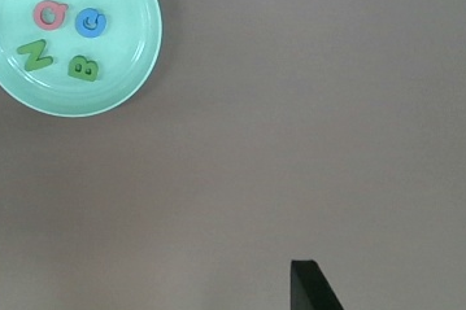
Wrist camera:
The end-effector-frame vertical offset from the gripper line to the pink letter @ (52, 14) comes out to 4 inches up.
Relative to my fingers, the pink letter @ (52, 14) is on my left.
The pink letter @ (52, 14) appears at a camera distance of 22 inches.
